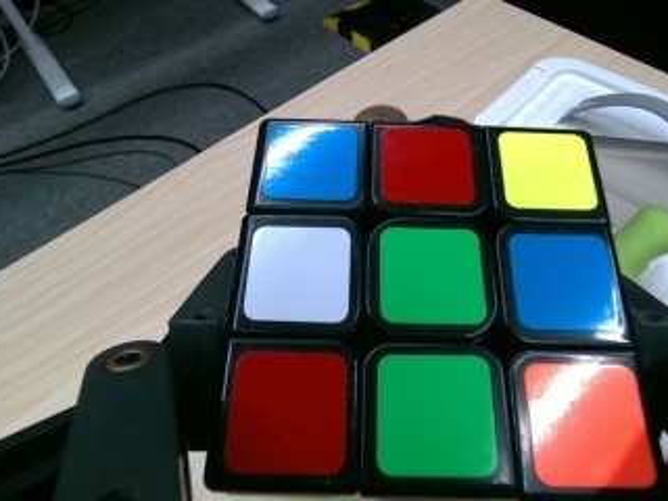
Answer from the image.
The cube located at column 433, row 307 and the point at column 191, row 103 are 155 cm apart.
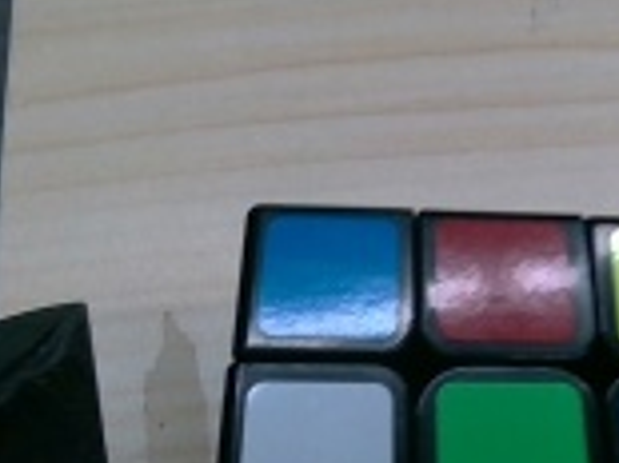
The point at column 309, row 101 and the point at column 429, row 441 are 11 cm apart.
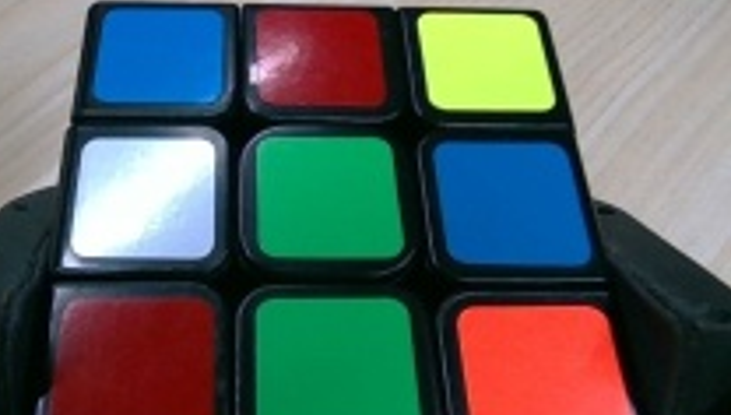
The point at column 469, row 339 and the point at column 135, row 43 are 4 cm apart.
